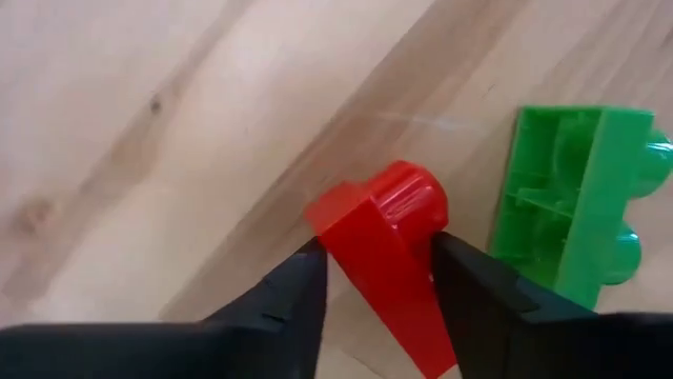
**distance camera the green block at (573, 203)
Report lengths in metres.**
0.094 m.

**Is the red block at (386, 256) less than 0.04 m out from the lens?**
No.

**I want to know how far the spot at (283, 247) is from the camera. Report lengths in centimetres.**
11.7 cm.

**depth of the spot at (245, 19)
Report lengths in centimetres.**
9.7 cm.

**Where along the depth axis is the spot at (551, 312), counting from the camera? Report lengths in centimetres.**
5.8 cm.

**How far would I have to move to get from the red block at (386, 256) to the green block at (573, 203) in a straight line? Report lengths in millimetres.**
56 mm.

